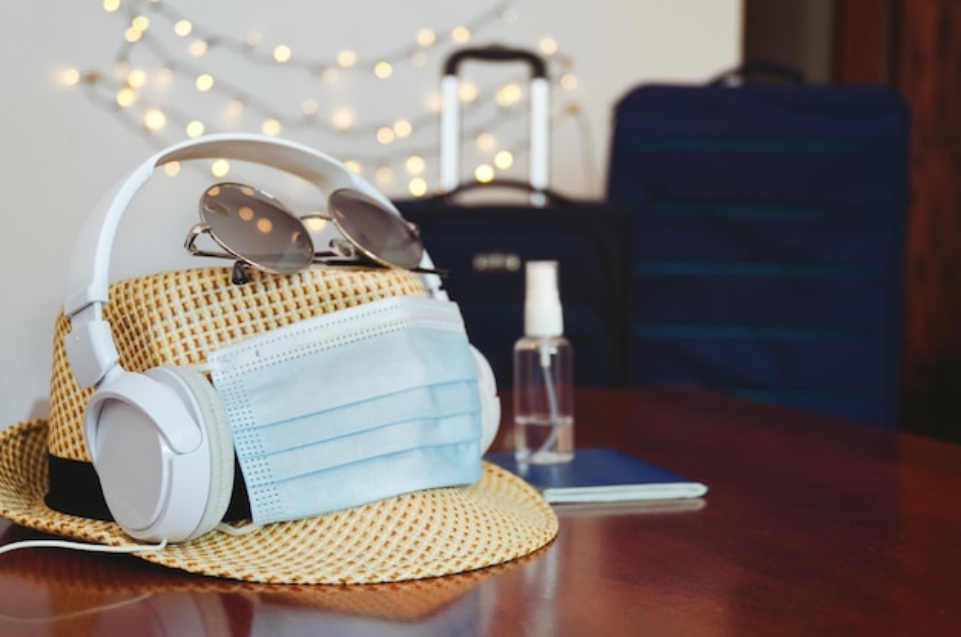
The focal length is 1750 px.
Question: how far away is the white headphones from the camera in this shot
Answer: Approximately 0.84 m

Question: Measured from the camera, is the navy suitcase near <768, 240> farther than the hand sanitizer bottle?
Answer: Yes

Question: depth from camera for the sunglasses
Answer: Approximately 0.91 m

